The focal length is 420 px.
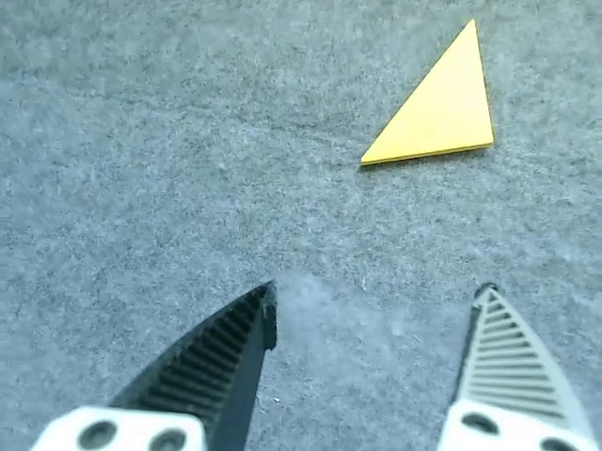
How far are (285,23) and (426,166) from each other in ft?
0.389

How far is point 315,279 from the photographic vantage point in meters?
0.236

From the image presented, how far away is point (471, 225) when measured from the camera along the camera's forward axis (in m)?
0.221

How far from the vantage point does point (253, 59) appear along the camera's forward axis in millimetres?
254

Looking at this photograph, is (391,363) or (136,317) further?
(136,317)

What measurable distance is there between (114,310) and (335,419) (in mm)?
145

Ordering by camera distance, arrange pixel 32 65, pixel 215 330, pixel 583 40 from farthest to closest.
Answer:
pixel 32 65, pixel 583 40, pixel 215 330

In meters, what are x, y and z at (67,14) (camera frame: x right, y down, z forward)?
(-0.154, -0.141, 0.282)

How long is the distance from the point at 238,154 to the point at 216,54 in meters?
0.063

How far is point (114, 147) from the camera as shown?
26.7cm

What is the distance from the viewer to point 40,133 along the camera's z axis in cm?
27.9

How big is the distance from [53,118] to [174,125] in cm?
8.7

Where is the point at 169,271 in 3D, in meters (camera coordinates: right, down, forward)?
(-0.078, 0.027, 0.254)

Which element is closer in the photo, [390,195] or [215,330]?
[215,330]

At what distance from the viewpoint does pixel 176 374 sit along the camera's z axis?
90mm

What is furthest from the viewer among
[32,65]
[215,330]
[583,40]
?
[32,65]

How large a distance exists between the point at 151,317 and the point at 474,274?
0.603ft

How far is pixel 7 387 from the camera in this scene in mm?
270

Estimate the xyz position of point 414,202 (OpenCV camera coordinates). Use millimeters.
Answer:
(61, -13, 228)

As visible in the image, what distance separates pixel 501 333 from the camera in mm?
96

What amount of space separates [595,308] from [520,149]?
3.39 inches

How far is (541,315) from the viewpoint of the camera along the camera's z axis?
0.695ft
